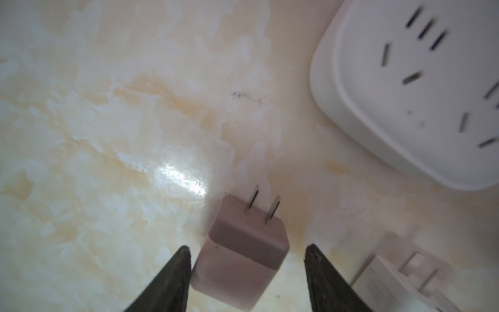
Query: To find the white adapter at pixel (399, 283) in the image after spotting the plug at pixel (243, 251), should I look right or left?
1) left 2) right
Result: 2)
Query: If I widen the canvas only on the side opposite where the white power strip at pixel (405, 94) lies relative to the gripper, do I extend the right or left edge?
1) right 2) left
Result: 2)
Query: If this image were shown on a transparent display and viewed from its back, is the plug at pixel (243, 251) to the left or right of the white adapter at pixel (399, 283)?
1) right 2) left
Result: 1)
Query: Which edge of the photo, right or left, is the white power strip at pixel (405, 94) nearer to?
1) left 2) right
Result: 2)
